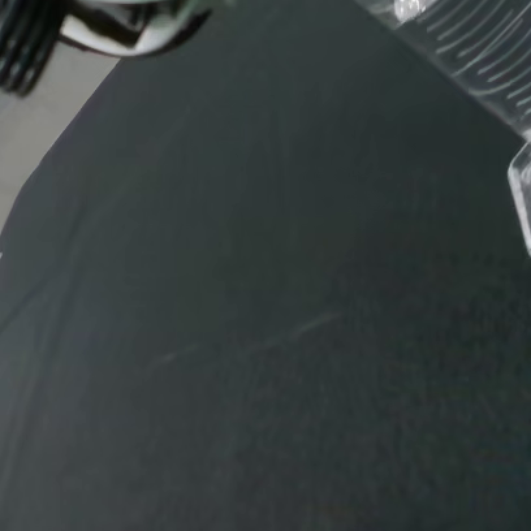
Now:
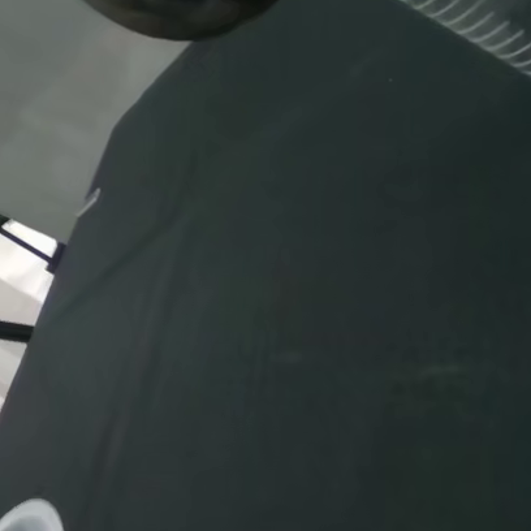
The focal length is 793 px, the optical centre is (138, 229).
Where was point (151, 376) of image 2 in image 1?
[37, 419]
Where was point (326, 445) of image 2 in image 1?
[204, 438]
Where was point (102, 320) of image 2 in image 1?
out of view
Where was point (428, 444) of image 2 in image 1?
[307, 406]
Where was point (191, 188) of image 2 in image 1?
[83, 225]
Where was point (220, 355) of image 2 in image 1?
[103, 377]
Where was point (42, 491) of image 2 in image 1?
out of view
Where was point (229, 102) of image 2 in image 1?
[120, 139]
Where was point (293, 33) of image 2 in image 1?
[177, 64]
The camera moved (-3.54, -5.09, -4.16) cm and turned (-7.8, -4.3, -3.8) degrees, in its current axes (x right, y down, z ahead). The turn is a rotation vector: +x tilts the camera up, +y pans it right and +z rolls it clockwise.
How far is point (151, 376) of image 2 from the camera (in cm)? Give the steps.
In image 1: (37, 419)
Lens distortion: small
With the camera's turn undone = (37, 419) rotated by (7.8, 4.3, 3.8) degrees = (90, 302)
Shift in y = 302 - 376 = -74 px
Pixels from centre = 302 - 229 = 73 px
Depth = (focal length · move down - pixels from centre · move ahead) / shift = (793 · (-5.09) - 73 · (-4.16)) / (-74) = (-4036.37 - (-303.68)) / (-74) = -3732.69 / (-74) = 50.4 cm
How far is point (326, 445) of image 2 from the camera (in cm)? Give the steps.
In image 1: (204, 438)
Lens distortion: small
With the camera's turn undone = (204, 438) rotated by (7.8, 4.3, 3.8) degrees = (252, 333)
Shift in y = 333 - 445 = -112 px
Pixels from centre = 333 - 229 = 104 px
Depth = (focal length · move down - pixels from centre · move ahead) / shift = (793 · (-5.09) - 104 · (-4.16)) / (-112) = (-4036.37 - (-432.64)) / (-112) = -3603.73 / (-112) = 32.2 cm
